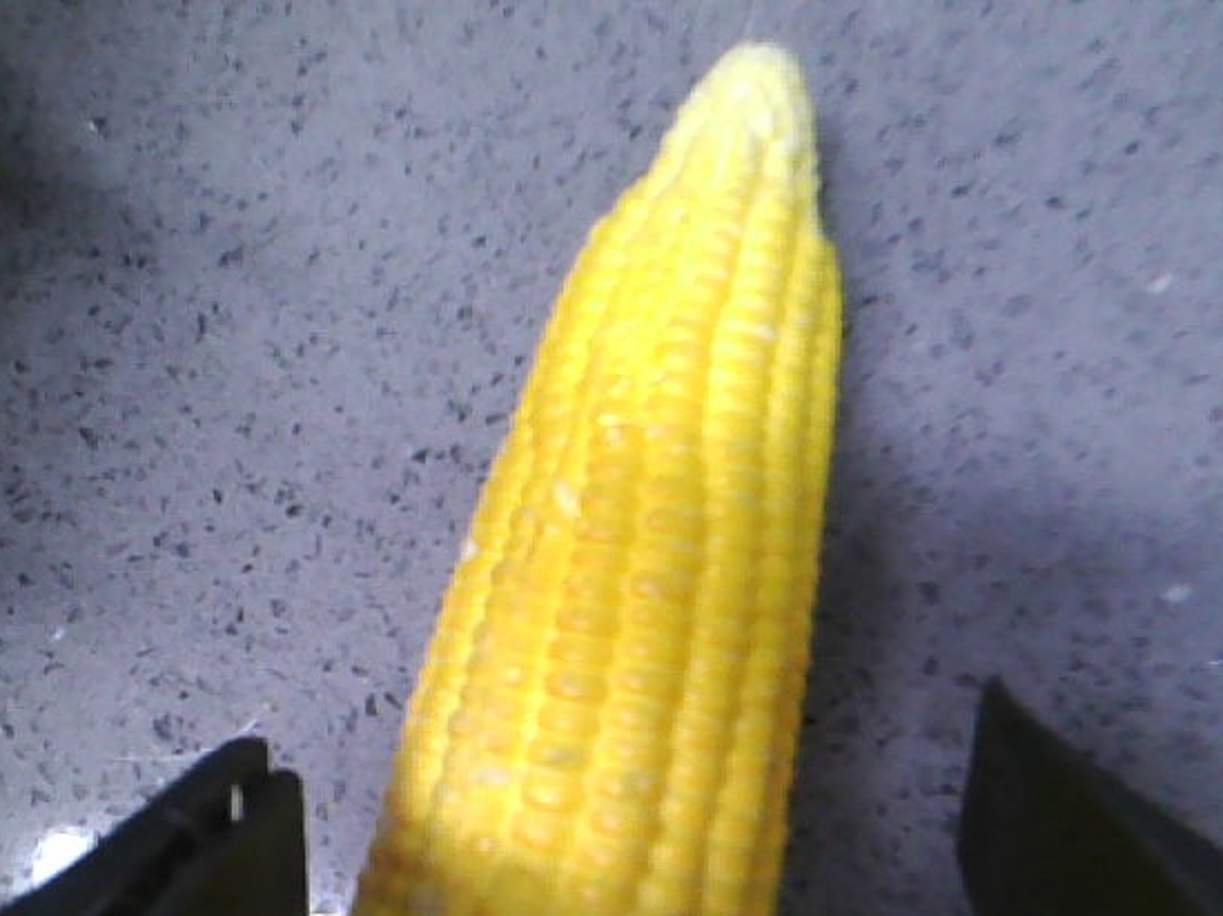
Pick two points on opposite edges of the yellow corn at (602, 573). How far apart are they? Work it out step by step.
True span ≈ 4.5 cm
Opposite edges: (471, 537), (810, 632)
Span in pixels = √((810 - 471)² + (632 - 537)²) = 352 px
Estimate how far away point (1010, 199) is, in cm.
18.8
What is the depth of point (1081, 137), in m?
0.191
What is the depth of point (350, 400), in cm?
18.4
